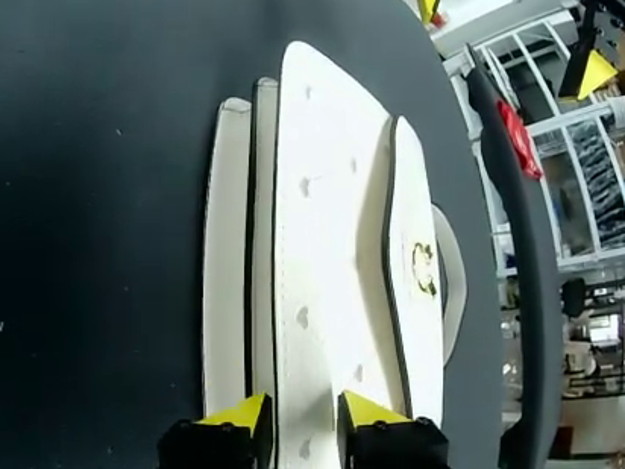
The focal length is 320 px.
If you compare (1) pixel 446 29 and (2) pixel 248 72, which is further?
(1) pixel 446 29

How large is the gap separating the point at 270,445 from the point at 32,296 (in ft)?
0.354

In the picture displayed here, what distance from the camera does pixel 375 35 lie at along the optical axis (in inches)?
13.96

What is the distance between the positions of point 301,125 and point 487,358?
387 mm

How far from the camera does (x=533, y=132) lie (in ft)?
7.436

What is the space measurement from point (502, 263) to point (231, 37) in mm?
2661

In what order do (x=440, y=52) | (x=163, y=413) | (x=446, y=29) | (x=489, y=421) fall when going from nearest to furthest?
1. (x=163, y=413)
2. (x=489, y=421)
3. (x=446, y=29)
4. (x=440, y=52)

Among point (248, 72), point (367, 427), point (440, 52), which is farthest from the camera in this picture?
point (440, 52)

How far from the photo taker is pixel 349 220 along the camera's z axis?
13.0 centimetres

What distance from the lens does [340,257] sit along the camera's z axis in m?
0.122

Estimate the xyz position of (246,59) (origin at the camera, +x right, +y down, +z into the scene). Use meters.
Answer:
(-0.044, -0.123, 0.196)

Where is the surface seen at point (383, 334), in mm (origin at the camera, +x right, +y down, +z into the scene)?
(30, 42, 130)

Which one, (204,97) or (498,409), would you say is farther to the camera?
(498,409)

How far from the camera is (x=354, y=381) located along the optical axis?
0.114 m

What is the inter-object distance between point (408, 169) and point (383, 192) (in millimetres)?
30

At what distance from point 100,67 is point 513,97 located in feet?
11.507

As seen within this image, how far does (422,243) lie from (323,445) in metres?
0.110

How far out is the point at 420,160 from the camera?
0.624ft

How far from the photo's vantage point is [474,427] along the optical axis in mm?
301

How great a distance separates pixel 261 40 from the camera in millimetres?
212

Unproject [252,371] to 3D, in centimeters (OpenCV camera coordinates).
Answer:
(-2.1, 4.8, 10.4)

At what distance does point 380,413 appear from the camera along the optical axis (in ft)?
0.279
